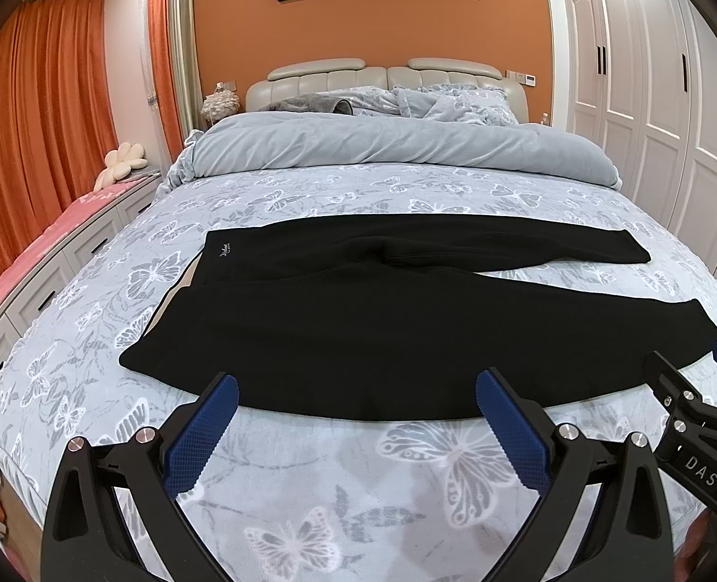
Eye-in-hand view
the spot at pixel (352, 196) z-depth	64.4 centimeters.
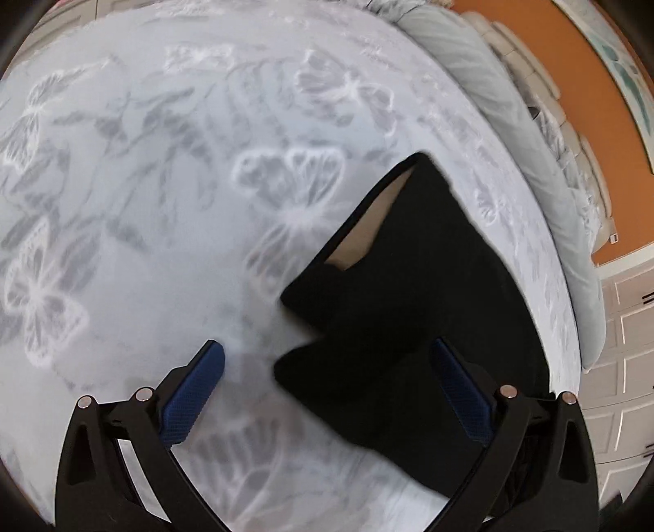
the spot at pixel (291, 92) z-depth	17.3 centimeters.
